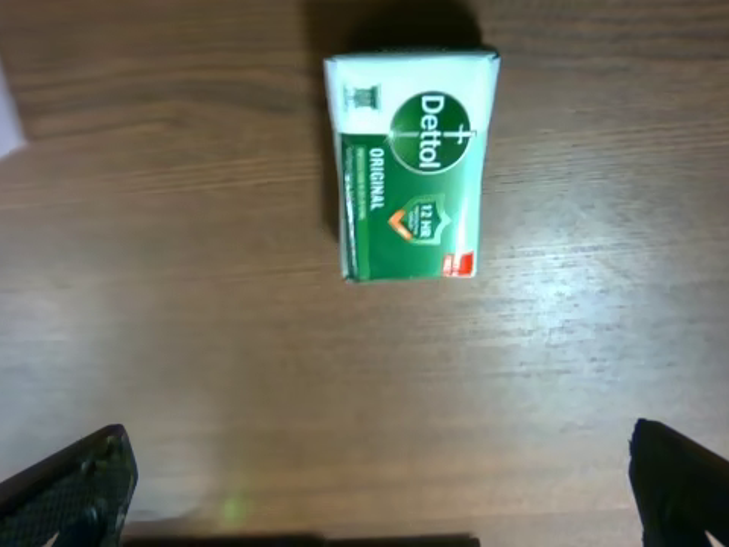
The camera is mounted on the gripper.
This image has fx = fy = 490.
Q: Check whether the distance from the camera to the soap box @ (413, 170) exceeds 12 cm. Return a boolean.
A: True
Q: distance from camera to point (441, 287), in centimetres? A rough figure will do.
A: 23 cm.
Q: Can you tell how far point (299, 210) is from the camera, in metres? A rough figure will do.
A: 0.21 m.
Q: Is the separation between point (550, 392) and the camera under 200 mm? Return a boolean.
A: False
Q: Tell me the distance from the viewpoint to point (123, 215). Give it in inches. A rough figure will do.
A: 9 in.
